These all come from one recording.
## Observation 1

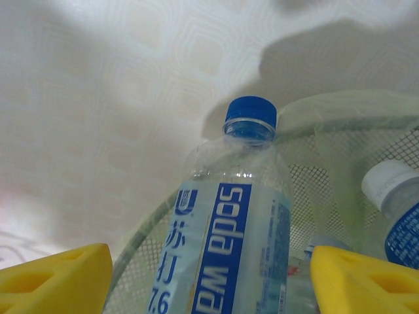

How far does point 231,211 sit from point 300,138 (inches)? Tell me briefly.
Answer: 3.3 in
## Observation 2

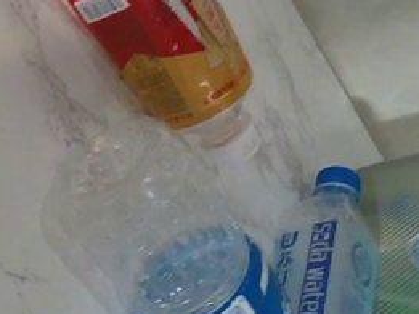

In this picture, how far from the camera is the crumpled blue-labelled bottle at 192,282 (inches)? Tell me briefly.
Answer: Roughly 11.0 in.
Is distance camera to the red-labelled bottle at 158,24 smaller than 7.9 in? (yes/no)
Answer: No.
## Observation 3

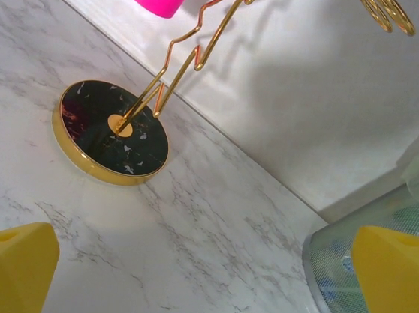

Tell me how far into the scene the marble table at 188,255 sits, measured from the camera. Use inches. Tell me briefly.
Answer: It's roughly 14.2 in from the lens.
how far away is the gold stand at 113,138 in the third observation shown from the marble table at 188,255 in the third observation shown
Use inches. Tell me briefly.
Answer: Roughly 6.6 in.
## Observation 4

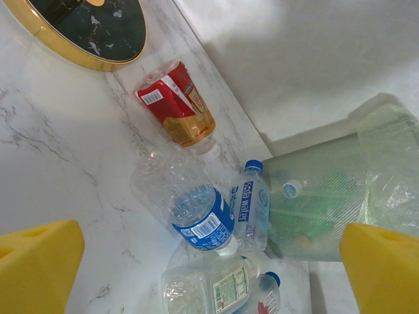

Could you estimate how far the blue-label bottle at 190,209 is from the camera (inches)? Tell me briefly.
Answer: Maybe 11.1 in.
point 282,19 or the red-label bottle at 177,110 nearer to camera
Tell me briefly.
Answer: The red-label bottle at 177,110 is nearer the lens.
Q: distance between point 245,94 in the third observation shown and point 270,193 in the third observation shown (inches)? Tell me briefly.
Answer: It's about 8.0 in.
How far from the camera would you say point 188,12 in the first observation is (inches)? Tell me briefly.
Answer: Its depth is about 6.7 in.
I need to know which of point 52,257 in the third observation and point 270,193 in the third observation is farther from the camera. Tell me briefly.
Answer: Point 270,193 in the third observation, by depth.
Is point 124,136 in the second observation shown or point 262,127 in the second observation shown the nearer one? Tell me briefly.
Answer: It looks like point 124,136 in the second observation shown is nearer.
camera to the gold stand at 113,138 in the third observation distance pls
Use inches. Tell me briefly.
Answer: Roughly 13.8 in.
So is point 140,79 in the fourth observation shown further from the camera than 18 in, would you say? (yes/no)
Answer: No.
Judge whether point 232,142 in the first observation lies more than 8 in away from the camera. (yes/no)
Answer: No.
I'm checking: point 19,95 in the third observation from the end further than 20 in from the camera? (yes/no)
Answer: No.
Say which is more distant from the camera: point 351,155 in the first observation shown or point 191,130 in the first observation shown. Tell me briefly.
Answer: Point 191,130 in the first observation shown is further.
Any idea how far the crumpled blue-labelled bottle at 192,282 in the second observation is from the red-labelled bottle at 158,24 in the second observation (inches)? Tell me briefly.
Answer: About 4.6 in.
